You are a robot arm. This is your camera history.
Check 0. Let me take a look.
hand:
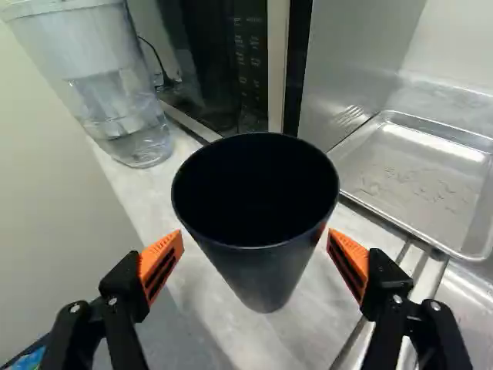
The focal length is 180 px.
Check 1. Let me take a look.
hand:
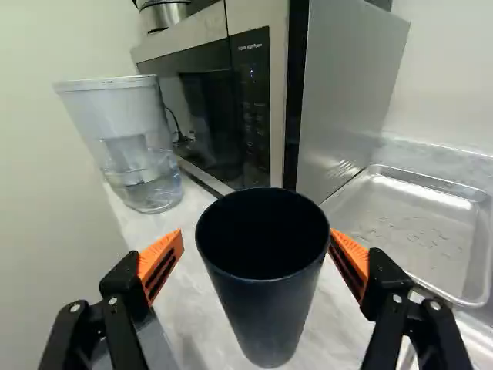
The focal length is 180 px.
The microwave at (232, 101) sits 10.0 inches from the camera.
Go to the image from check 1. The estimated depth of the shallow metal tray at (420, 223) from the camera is 13.2 inches.
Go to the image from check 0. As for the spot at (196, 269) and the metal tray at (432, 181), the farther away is the metal tray at (432, 181).
